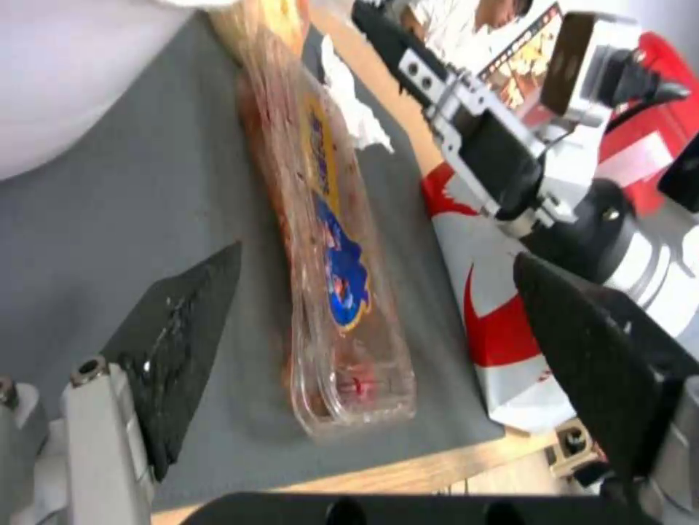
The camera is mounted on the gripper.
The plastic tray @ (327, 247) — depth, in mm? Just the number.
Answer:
202
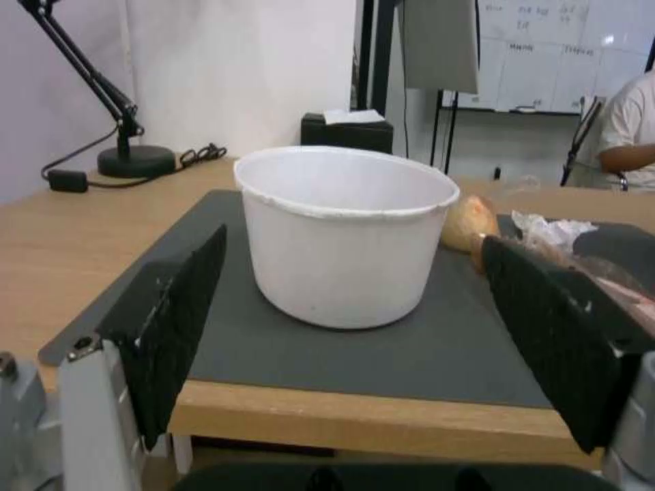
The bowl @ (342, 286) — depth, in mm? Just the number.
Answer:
260
